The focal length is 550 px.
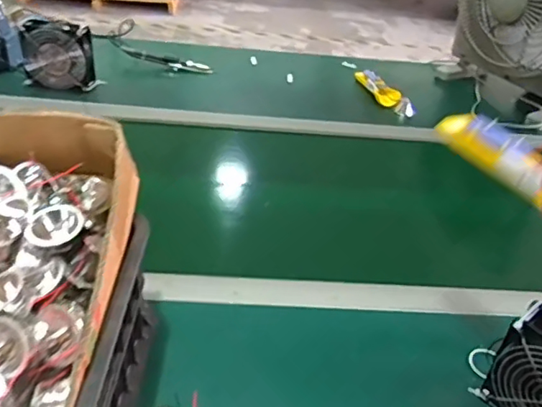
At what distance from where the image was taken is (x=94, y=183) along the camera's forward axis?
1.687 feet

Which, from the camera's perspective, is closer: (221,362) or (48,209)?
(48,209)

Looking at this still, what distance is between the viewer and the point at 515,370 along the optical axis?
0.503 m

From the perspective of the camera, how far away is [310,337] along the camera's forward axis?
0.614m

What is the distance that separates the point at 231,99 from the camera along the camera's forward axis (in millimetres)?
1301

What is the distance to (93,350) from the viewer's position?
412 millimetres

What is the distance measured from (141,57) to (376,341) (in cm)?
86.1

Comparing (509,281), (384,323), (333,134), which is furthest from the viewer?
(509,281)

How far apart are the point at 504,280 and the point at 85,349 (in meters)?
0.993

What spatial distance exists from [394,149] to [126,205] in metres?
0.652

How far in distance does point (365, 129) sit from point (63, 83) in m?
0.577

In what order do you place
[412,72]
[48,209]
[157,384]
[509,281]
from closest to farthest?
[48,209] → [157,384] → [509,281] → [412,72]

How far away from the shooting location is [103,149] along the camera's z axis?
0.524 m

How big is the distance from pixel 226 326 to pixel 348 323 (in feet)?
0.451

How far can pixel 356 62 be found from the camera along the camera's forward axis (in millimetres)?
1305

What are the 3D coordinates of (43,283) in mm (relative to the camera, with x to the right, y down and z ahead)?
(-190, 67, 480)

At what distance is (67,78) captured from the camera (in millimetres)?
1054

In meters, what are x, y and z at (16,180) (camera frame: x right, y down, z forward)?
(-0.221, -0.021, 0.496)

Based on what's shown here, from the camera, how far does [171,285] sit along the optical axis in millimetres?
663

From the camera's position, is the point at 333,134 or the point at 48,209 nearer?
the point at 48,209

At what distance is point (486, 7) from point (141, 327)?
980 mm

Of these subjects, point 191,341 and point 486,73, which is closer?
point 191,341

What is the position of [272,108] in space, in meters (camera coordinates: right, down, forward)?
(0.005, -0.224, 1.289)
